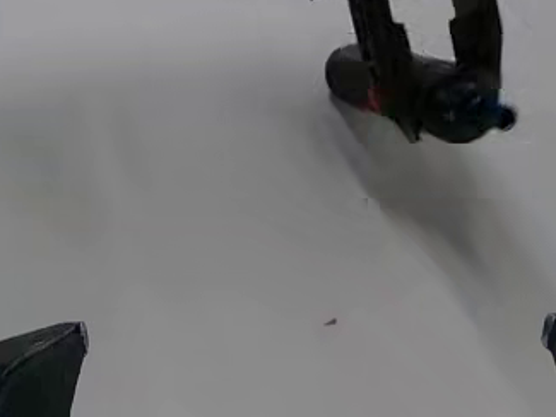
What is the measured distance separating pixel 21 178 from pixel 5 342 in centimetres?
27.4

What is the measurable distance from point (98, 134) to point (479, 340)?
0.742 feet

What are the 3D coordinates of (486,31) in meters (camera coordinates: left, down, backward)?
(-0.092, -0.077, -0.305)

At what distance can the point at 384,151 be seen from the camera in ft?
1.255

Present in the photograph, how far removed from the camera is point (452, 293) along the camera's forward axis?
312 millimetres

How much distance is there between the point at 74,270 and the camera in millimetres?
298

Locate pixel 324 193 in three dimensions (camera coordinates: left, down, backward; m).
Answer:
(-0.024, -0.007, -0.352)

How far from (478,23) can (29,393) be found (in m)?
0.278

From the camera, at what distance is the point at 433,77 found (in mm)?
298

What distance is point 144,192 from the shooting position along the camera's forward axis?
0.340m

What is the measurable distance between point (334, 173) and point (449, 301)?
97 mm

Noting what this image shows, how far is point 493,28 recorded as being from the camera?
30.6 cm

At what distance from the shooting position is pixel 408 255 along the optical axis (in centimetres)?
32.6

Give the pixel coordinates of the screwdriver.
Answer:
(430, 91)

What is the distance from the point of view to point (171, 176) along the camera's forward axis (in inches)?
13.74
